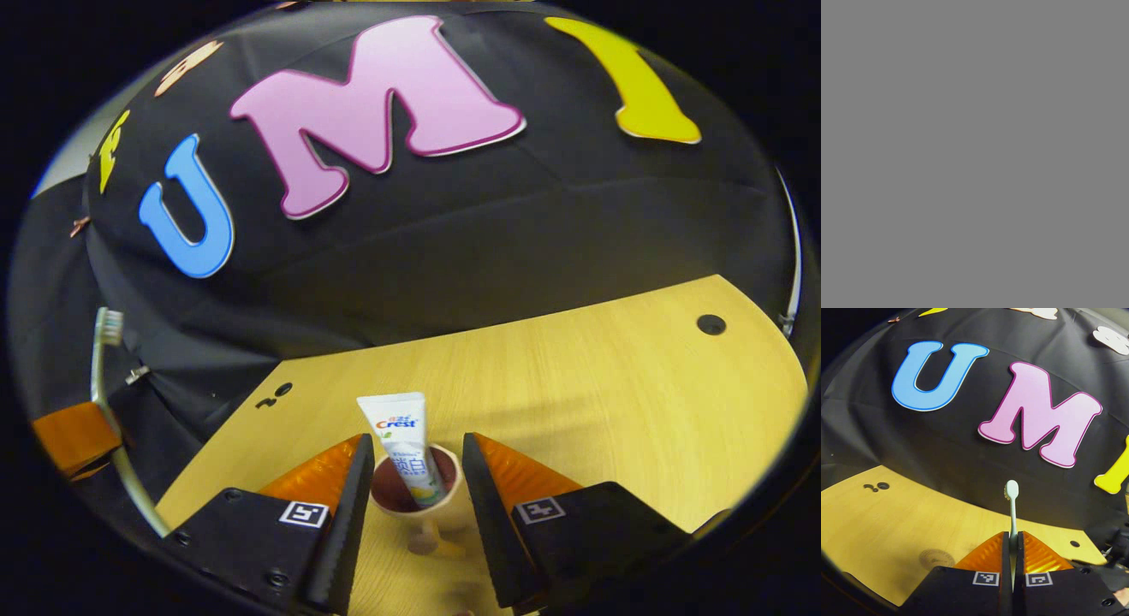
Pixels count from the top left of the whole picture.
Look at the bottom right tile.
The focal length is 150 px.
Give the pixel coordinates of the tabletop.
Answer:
(879,486)

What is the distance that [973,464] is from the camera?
1.787 ft

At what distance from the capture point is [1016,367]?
373mm

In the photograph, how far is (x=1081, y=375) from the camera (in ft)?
1.09

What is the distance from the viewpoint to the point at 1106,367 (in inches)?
11.35

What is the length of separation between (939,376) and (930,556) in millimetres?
610

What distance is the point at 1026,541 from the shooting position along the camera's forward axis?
10.7 cm

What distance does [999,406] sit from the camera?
0.43 metres

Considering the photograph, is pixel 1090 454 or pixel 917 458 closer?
pixel 1090 454

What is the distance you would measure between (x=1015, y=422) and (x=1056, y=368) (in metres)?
0.26

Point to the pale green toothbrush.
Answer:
(1011, 497)

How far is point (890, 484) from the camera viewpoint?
59.2 centimetres

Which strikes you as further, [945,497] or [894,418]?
[945,497]

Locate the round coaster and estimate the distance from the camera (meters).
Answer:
(936, 559), 0.324 meters

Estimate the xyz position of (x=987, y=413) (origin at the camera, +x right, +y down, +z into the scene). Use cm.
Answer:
(3.3, -17.4, 45.1)

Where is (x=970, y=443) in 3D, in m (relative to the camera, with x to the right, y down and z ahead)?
(-0.016, -0.072, 0.509)

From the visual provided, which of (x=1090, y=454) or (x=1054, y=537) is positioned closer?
(x=1090, y=454)

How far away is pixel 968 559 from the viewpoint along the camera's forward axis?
8.8 centimetres

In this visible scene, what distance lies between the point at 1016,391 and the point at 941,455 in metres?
0.36

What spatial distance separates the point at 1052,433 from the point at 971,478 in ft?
1.15
